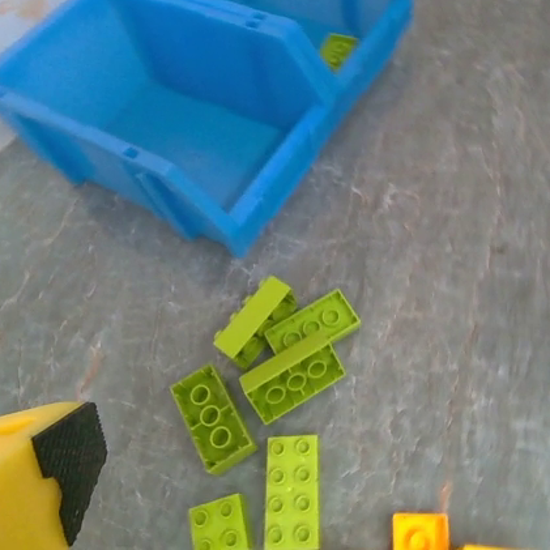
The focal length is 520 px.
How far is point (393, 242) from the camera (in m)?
0.416
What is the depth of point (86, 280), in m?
0.423
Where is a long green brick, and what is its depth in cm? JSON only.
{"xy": [222, 439], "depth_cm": 33.5}
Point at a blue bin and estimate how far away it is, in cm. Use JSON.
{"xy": [178, 86], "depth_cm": 52.0}
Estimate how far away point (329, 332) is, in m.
0.373
